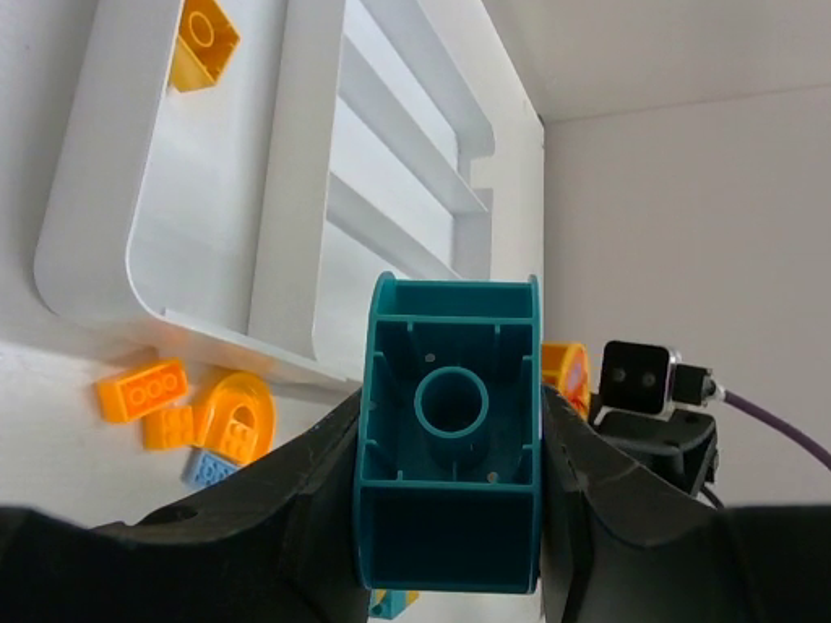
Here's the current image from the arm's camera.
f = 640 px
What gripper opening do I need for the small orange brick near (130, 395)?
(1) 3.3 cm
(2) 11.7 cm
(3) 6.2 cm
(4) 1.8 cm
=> (4)
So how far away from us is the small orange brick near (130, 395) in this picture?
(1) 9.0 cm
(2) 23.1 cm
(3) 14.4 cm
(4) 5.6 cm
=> (2)
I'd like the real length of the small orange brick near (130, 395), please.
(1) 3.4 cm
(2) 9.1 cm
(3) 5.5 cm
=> (1)
